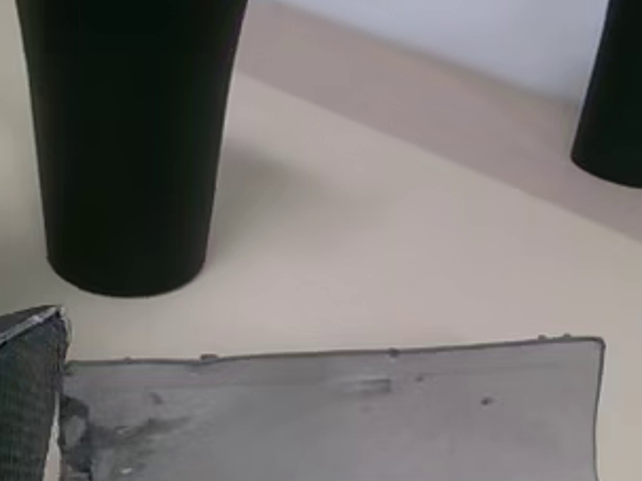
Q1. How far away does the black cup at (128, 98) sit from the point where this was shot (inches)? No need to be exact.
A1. 10

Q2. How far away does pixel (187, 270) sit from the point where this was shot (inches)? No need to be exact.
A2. 13

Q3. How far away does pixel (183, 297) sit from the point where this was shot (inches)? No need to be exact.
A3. 12

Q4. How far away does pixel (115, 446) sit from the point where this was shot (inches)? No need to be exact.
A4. 8

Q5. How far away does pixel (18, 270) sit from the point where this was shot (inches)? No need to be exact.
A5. 12

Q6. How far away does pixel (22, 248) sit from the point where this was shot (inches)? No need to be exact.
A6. 13

